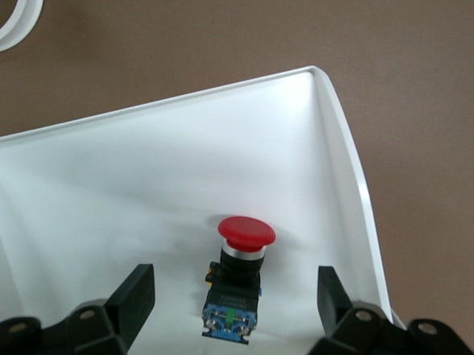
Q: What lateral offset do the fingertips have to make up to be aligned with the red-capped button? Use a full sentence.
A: The left/right displacement of the red-capped button relative to the tool tip is 0.2 centimeters right.
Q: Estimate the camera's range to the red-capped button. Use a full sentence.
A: Seen from the camera, the red-capped button lies at a depth of 20.2 centimeters.
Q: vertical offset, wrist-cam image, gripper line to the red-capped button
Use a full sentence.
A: Aligning the fingers with the red-capped button, as seen in the wrist camera, takes a vertical move of 0.9 centimeters up.
